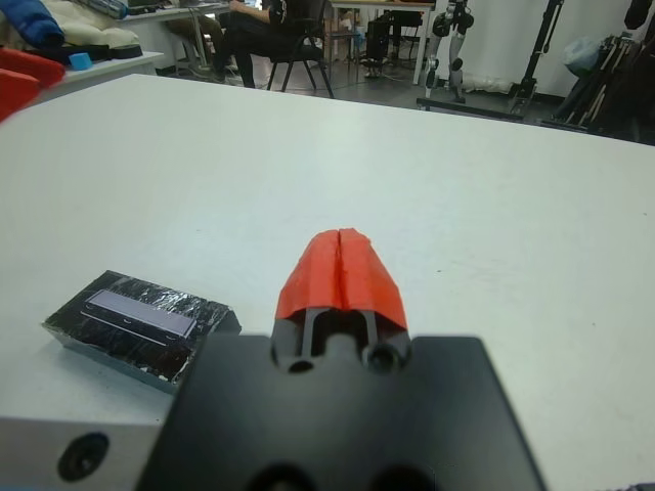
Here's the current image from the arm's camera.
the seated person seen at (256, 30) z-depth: 2.13 m
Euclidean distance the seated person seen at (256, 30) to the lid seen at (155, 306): 2.60 m
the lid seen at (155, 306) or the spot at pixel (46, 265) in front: the lid seen at (155, 306)
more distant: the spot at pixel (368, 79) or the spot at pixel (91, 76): the spot at pixel (368, 79)
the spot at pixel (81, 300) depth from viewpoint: 0.20 m
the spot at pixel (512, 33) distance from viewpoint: 2.36 m
